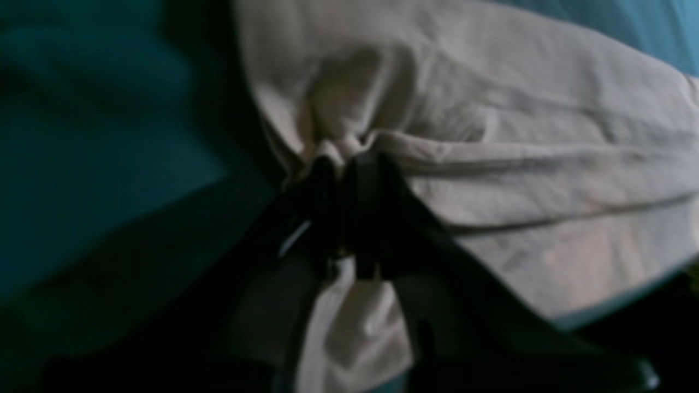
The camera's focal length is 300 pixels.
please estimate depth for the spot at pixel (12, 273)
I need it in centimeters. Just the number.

8.2

